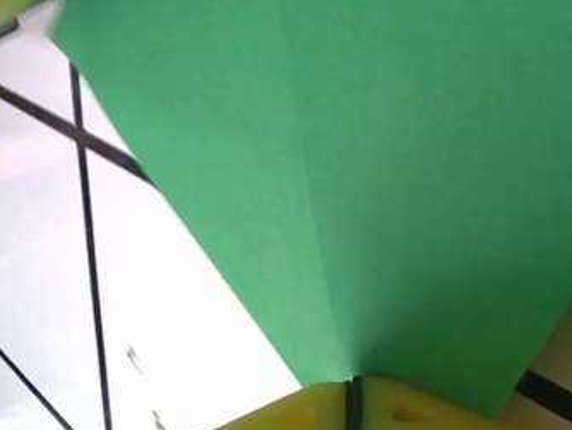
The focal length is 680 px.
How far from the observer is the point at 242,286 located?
0.117m

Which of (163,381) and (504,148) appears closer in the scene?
(504,148)

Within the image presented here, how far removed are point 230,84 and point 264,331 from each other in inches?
1.66

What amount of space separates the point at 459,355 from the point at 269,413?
0.080 feet

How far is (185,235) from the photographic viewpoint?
0.423 ft

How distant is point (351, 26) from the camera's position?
81 mm

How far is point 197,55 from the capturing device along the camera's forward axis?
0.342 feet

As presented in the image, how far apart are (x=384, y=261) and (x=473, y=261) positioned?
0.045ft

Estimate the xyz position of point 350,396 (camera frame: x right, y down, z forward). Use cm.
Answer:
(0.8, 2.2, 8.5)

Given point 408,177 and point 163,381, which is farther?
point 163,381

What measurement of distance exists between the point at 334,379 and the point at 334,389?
1.8 centimetres

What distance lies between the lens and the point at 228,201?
111mm

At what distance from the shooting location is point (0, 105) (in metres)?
0.177

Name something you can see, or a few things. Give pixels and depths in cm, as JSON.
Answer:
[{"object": "tiled table", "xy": [0, 268], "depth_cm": 21.4}, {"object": "green paper", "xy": [478, 60], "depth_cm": 7.0}]

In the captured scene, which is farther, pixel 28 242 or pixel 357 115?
pixel 28 242

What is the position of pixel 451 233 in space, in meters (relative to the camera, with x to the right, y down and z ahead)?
(0.020, 0.002, 0.079)

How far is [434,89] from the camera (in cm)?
7.5

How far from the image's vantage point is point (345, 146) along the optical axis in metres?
0.088
